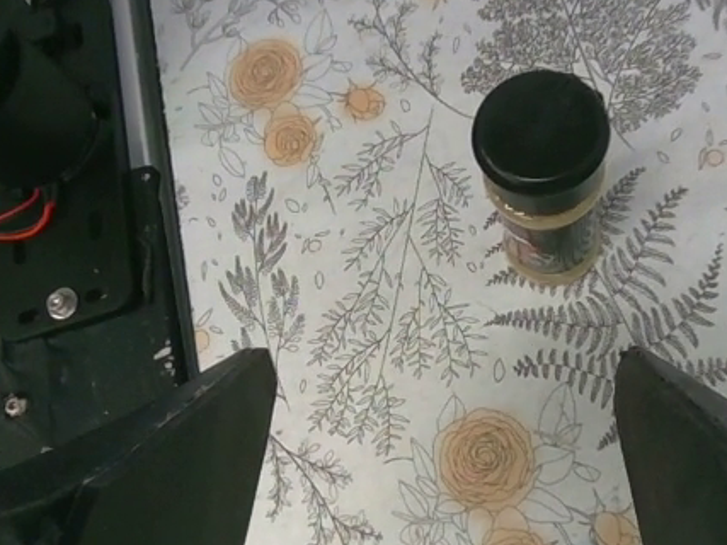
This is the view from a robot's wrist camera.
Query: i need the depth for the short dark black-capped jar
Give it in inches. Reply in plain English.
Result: Looks like 8.2 in.
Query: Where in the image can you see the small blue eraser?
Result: I can't find the small blue eraser in this picture.
